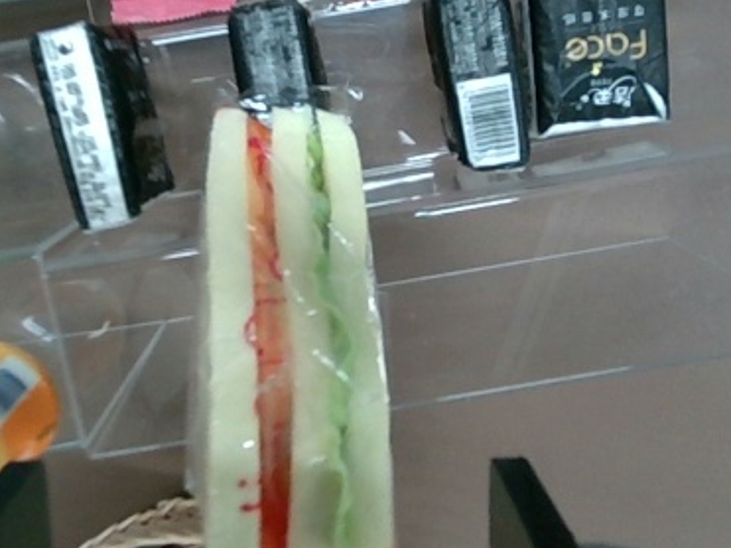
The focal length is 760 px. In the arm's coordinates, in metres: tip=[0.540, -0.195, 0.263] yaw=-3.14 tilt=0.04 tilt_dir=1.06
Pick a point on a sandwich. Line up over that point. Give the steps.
Sandwich: at (286, 343)
Spot straight below the gripper: (292, 376)
Offset right in the picture ≈ -0.002 m
Offset up in the picture ≈ 0.006 m
Picture right, in the arm's axes = (cos(yaw), sin(yaw)) = (cos(-3.14), sin(-3.14)) = (-1.000, -0.002)
Picture up, in the arm's axes = (-sin(yaw), cos(yaw)) = (0.002, -1.000)
Move = offset right × picture right + offset up × picture up = -0.002 × (-1.000, -0.002) + 0.006 × (0.002, -1.000) = (0.002, -0.006) m
Goal = tip + move = (0.540, -0.195) + (0.002, -0.006) = (0.542, -0.201) m
Length of the move = √(0.002² + (-0.006)²) = 0.006 m
Lined up already (within 0.02 m)? 0.006 < 0.02, so yes
